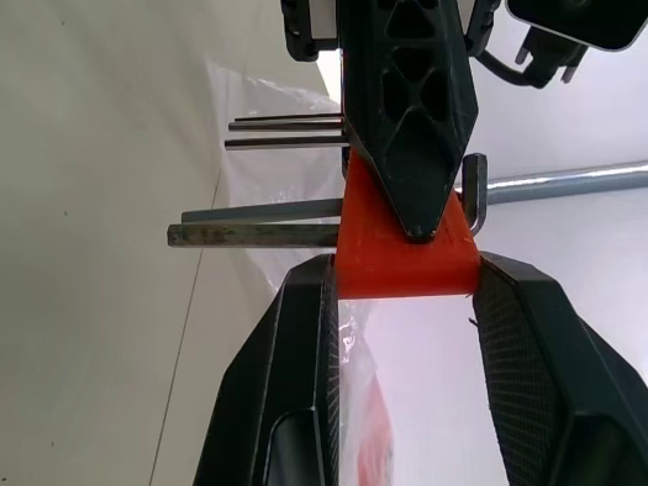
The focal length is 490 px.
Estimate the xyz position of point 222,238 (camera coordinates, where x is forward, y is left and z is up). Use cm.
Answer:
(11.2, 2.3, 0.1)

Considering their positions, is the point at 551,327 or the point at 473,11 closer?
the point at 551,327

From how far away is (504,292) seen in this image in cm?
7.7

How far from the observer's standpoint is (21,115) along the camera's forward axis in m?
0.212

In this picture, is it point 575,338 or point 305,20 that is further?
point 305,20

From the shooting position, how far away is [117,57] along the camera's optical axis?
0.284 metres

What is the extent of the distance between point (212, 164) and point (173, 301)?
12.0 cm

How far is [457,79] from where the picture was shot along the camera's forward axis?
95 millimetres

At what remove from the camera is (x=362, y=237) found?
0.094 m

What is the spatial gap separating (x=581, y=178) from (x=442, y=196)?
2.990 feet

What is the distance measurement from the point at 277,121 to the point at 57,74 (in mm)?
135

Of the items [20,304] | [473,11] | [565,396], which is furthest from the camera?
[20,304]

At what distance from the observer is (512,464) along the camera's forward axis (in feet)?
0.241

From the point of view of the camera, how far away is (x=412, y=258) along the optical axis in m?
0.090

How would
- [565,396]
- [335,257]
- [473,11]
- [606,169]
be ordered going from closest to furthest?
[565,396] < [335,257] < [473,11] < [606,169]

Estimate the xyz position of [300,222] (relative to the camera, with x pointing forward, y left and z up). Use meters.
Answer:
(0.129, 0.006, 0.005)

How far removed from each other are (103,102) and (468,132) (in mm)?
231

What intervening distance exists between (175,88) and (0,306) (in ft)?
0.667

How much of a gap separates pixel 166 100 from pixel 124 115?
0.052 metres

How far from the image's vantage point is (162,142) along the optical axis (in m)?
0.318

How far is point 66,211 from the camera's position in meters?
0.229

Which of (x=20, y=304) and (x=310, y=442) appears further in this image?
(x=20, y=304)

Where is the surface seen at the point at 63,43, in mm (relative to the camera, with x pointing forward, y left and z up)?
(242, 128, 98)
